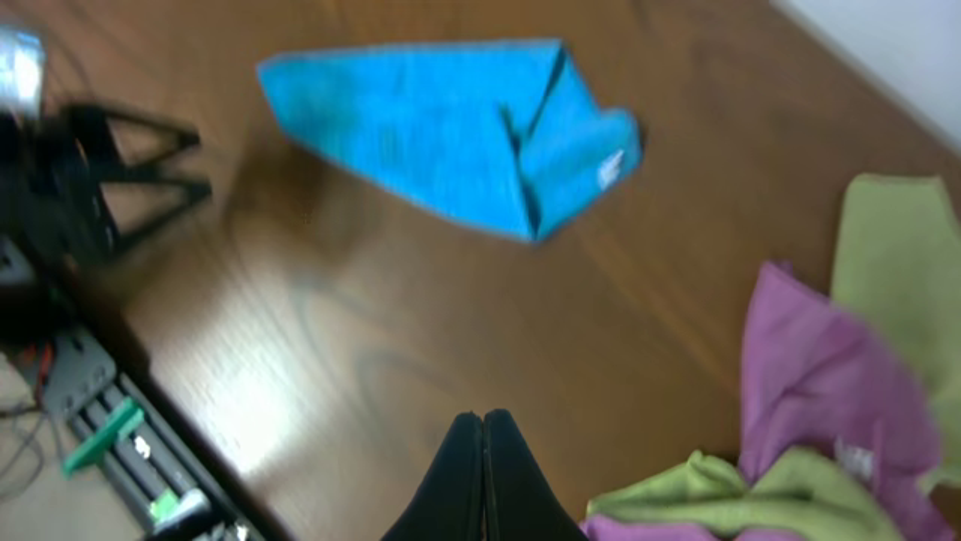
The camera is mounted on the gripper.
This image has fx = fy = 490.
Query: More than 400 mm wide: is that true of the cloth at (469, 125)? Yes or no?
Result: No
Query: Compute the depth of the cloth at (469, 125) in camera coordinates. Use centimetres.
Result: 48.7 cm
